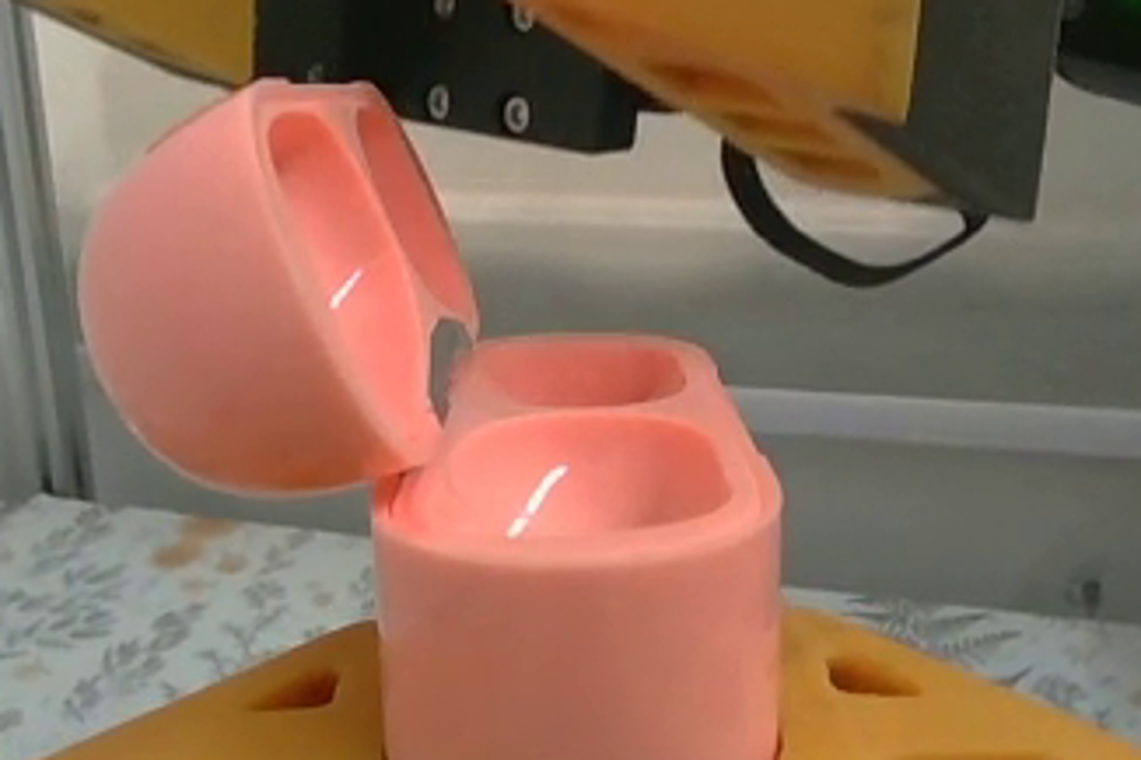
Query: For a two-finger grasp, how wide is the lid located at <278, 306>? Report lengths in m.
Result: about 0.021 m
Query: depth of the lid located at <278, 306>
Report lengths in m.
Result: about 0.070 m
